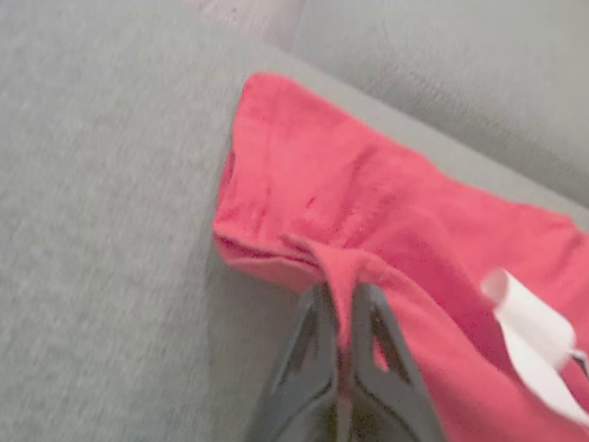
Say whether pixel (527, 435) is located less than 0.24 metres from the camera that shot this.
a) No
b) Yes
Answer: b
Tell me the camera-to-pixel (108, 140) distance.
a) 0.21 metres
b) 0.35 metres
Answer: a
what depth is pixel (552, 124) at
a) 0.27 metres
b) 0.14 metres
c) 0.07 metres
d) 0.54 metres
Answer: d
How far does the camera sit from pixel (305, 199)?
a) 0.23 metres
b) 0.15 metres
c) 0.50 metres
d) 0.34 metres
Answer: a
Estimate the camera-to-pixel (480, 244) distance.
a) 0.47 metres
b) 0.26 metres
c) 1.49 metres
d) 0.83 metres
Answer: b
